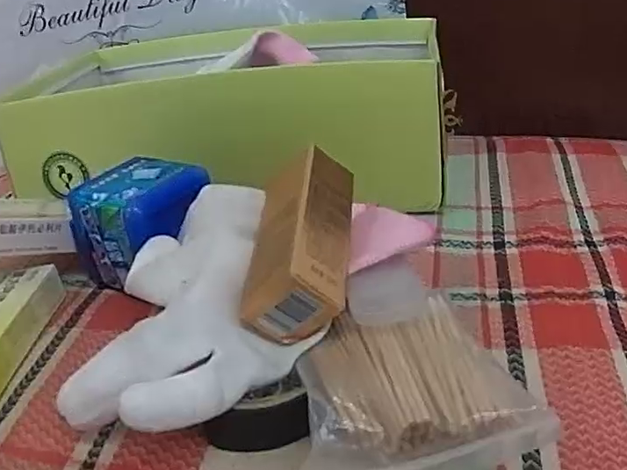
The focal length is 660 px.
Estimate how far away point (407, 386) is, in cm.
19.7
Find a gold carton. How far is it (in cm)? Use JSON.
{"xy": [303, 244], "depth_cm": 22.8}
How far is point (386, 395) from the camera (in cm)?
19.7
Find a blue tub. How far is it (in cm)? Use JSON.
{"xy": [132, 209], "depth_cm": 28.9}
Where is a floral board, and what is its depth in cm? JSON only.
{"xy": [149, 7], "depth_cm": 47.3}
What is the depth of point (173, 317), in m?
0.24
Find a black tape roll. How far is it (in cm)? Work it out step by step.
Location: (263, 424)
Opposite edges: (246, 396), (276, 449)
Size in the image = sqrt((276 - 246)^2 + (449 - 396)^2) = 61 px
Real size ≈ 2.2 cm
Depth = focal length * real size / size in the image = 660 * 2.2 / 61 = 23.8 cm
